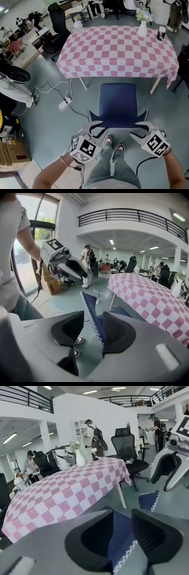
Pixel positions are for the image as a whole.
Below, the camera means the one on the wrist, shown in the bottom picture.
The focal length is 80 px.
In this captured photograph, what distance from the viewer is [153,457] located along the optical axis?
2.66 metres

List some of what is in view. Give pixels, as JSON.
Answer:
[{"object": "backrest", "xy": [120, 537]}]

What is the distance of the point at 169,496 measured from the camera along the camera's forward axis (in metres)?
0.96

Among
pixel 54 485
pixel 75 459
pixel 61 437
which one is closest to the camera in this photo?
pixel 54 485

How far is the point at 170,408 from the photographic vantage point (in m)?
2.00

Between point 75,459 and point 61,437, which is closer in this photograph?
point 75,459

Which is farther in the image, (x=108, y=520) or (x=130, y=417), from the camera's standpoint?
(x=130, y=417)

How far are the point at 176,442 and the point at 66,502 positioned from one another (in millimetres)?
673

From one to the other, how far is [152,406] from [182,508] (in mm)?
5945

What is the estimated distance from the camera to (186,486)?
2.914ft

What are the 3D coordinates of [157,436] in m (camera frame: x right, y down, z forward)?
(2.049, -1.509, 1.952)

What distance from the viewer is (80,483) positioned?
635 millimetres

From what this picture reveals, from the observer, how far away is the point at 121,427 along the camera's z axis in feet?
9.69

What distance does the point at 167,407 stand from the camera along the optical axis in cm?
206.7

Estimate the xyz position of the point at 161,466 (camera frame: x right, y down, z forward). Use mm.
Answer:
(175, -36, 169)

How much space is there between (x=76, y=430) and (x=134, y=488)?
2902 mm

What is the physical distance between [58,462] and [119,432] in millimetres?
2369

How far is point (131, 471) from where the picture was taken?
1.27 metres
